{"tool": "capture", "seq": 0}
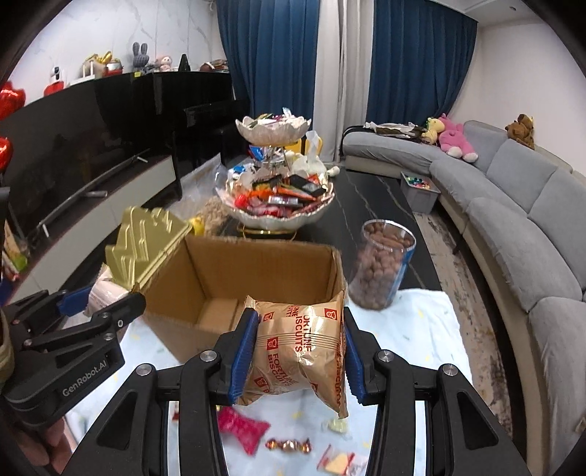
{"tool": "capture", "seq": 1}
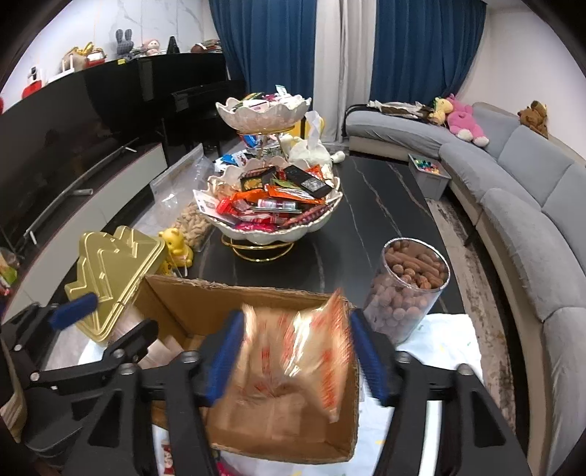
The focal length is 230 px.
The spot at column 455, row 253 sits one hundred one centimetres from the camera.
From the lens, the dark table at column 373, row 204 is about fifty-nine centimetres away.
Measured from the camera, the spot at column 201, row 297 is twenty-three centimetres away.
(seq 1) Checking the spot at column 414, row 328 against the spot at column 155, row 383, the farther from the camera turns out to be the spot at column 414, row 328.
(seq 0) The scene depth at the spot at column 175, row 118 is one hundred twenty-eight centimetres.
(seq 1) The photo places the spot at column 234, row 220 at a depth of thirty-nine centimetres.
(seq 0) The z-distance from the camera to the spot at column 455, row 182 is one hundred twelve centimetres.
